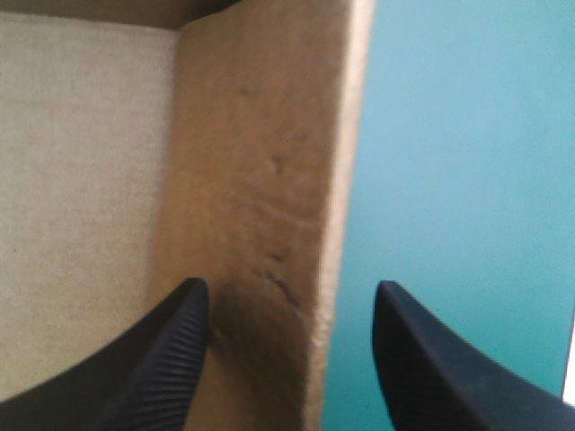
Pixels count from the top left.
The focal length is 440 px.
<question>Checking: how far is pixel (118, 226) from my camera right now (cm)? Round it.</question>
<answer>18</answer>
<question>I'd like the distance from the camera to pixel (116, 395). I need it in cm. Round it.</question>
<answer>7</answer>
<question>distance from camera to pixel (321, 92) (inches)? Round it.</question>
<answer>4</answer>
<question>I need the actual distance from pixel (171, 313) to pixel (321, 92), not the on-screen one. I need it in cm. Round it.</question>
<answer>6</answer>
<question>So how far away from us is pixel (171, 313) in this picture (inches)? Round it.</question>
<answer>4</answer>
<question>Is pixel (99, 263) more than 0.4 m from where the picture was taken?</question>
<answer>no</answer>
